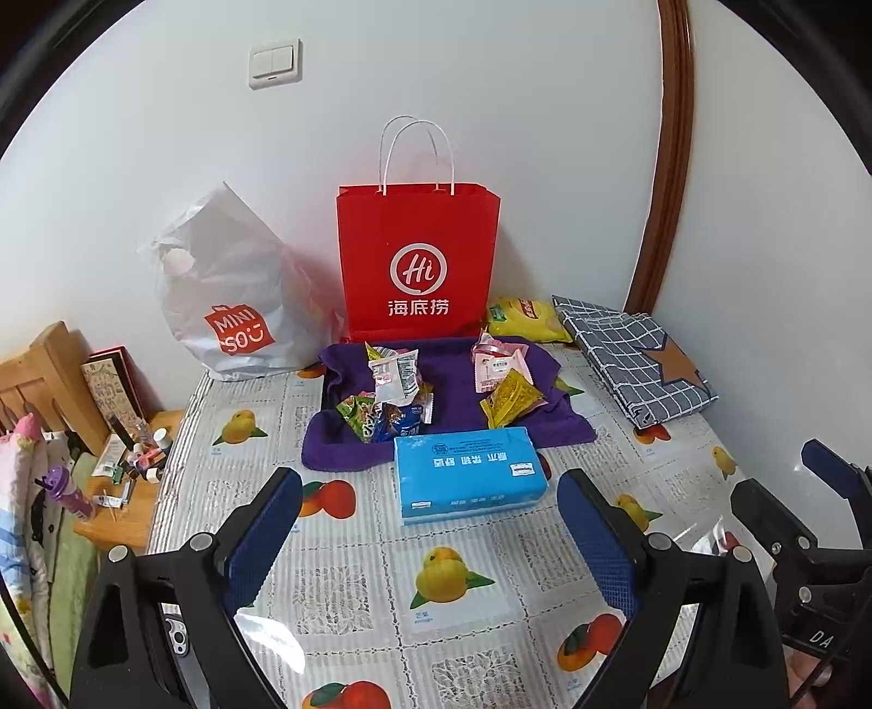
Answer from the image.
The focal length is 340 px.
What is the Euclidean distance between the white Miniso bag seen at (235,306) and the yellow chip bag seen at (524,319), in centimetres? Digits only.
48.3
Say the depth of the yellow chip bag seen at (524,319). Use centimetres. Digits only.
59.5
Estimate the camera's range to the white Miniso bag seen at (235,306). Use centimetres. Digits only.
39.6
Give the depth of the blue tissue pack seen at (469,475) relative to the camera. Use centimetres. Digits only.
32.6
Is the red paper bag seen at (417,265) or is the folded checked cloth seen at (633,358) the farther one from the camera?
folded checked cloth
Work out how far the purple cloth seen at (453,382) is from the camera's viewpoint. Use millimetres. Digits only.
514
